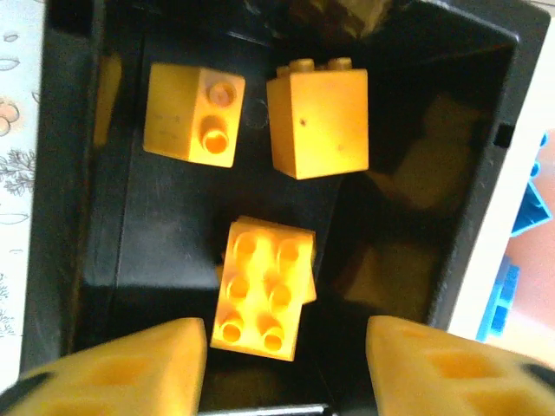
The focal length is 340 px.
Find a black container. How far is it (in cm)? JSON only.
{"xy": [132, 221], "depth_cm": 14.5}
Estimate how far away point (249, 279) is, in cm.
13.1
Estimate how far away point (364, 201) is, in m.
0.149
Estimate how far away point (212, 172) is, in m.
0.151
